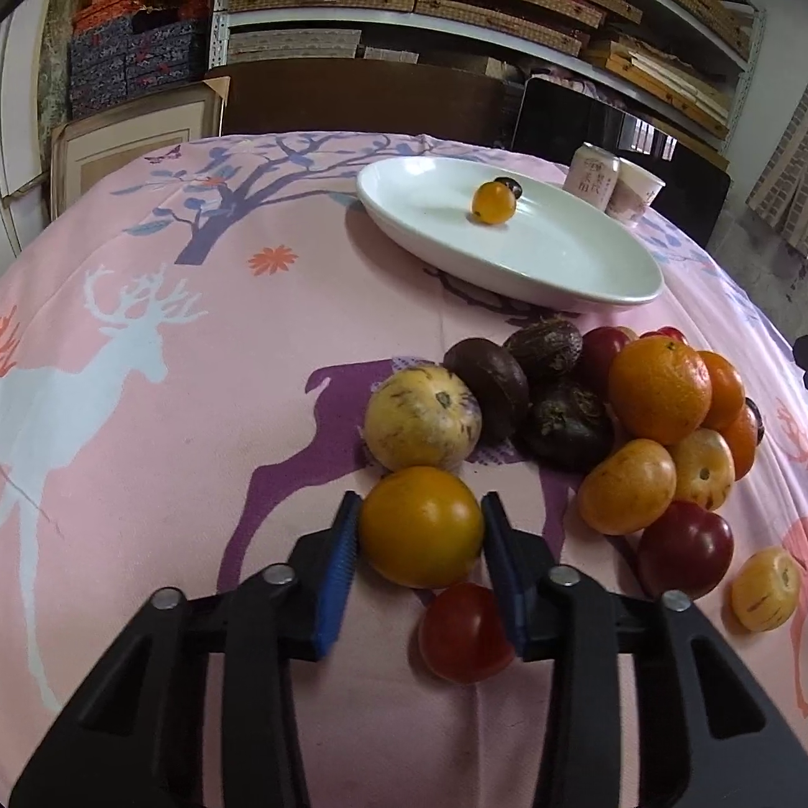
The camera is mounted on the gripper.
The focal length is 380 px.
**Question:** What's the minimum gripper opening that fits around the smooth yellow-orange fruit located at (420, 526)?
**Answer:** approximately 3.6 cm

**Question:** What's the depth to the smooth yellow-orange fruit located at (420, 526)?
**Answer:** approximately 9.9 cm

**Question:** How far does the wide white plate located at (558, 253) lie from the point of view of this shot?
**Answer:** approximately 28.7 cm

